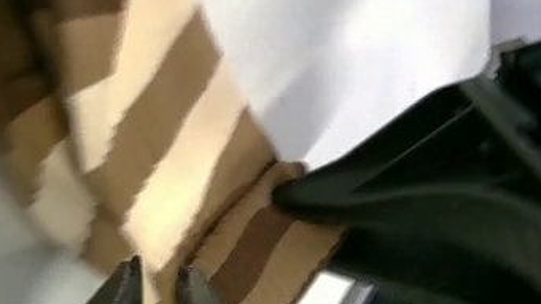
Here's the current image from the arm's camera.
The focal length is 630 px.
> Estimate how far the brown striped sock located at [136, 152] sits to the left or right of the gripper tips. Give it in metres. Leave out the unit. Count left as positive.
+0.009
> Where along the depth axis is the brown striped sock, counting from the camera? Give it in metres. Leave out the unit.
0.184
